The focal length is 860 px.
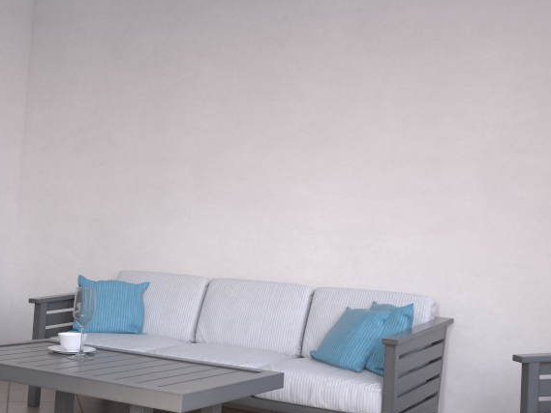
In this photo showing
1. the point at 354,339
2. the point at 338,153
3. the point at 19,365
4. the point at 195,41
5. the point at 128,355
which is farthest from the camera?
the point at 195,41

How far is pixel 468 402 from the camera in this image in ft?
14.5

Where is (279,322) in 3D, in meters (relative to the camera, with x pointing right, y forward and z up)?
(0.02, 4.63, -0.62)

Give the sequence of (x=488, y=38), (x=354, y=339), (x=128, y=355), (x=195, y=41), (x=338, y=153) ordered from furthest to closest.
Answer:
(x=195, y=41) → (x=338, y=153) → (x=488, y=38) → (x=354, y=339) → (x=128, y=355)

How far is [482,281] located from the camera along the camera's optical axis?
14.5 ft

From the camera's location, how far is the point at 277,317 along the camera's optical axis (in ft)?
15.2

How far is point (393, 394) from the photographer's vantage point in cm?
375

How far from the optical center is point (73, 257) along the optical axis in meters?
5.72

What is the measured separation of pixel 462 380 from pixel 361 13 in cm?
207

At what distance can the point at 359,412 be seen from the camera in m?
3.82

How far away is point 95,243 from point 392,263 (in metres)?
2.07

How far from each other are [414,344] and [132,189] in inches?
91.3

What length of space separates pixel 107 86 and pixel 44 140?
0.65m

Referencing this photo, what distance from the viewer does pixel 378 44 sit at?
15.6 ft

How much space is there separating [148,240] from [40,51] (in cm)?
167

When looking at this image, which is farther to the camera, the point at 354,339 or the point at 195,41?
the point at 195,41

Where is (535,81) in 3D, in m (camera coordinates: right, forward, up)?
(1.30, 4.35, 0.63)

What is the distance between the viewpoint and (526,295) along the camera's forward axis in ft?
14.1

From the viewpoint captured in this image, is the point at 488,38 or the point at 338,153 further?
the point at 338,153

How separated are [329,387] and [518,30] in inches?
80.5

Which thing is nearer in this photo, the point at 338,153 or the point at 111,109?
the point at 338,153

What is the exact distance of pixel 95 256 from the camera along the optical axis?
5628mm

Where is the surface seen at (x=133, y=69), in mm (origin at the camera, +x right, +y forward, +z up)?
(-934, 5581, 903)
